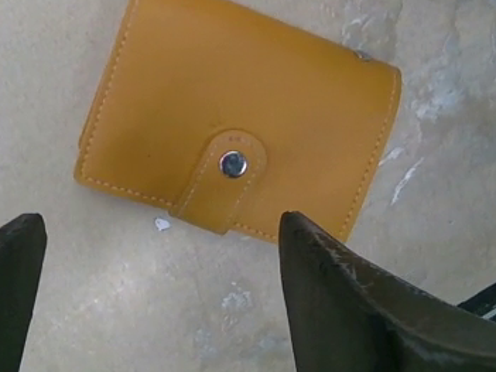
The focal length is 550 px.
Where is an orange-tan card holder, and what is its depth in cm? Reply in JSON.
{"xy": [232, 120], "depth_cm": 19.6}
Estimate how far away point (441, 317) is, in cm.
7.8
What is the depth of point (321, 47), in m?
0.200
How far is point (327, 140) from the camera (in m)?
0.201
